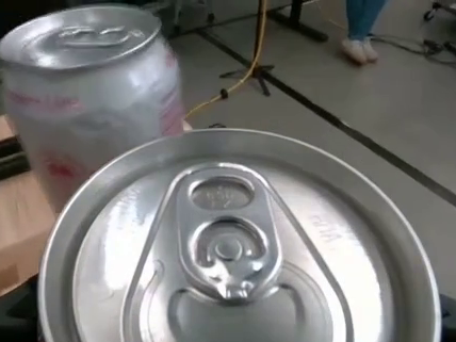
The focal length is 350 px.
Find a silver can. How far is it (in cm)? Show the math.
Pixel: (237, 272)
Opposite edges: (44, 256), (425, 256)
Apparent size = 425 − 44 = 381 px
Actual size ≈ 7.2 cm
Distance from the camera = focal length × actual size / apparent size = 350 × 7.2 / 381 = 6.6 cm
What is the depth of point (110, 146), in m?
0.110
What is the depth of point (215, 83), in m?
2.356
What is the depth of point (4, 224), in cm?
44.4
